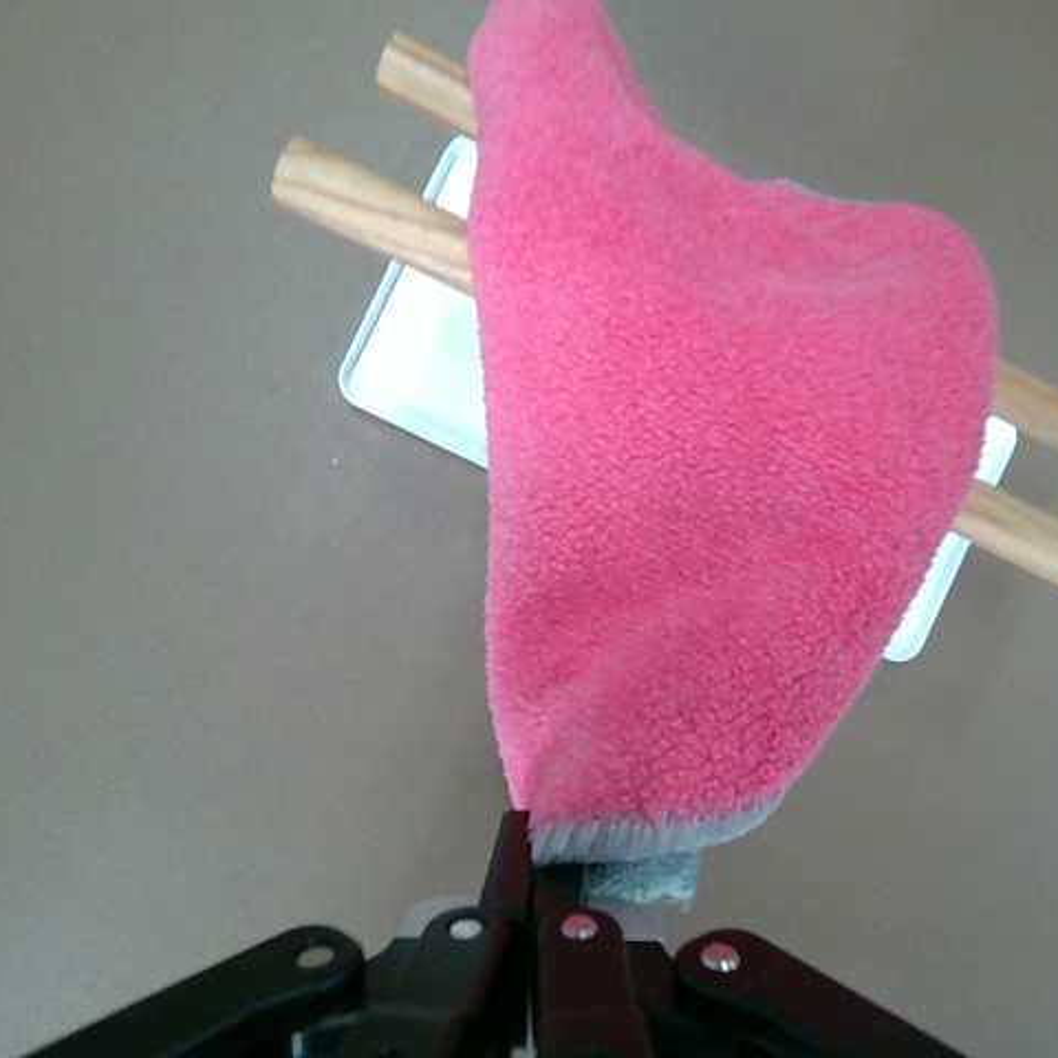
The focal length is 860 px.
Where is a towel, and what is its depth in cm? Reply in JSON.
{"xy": [739, 369], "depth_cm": 15.3}
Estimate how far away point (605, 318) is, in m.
0.154
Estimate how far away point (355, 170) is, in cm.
17.2
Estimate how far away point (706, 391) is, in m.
0.151
